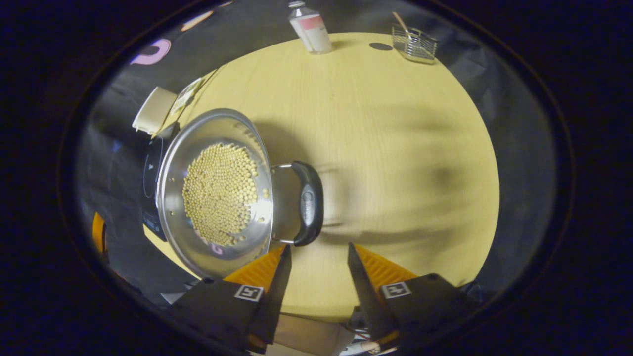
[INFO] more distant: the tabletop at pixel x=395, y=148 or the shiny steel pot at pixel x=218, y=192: The shiny steel pot.
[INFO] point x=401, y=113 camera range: 0.185 meters.
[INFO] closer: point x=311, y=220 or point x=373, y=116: Point x=311, y=220.
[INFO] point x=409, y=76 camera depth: 0.187 meters.
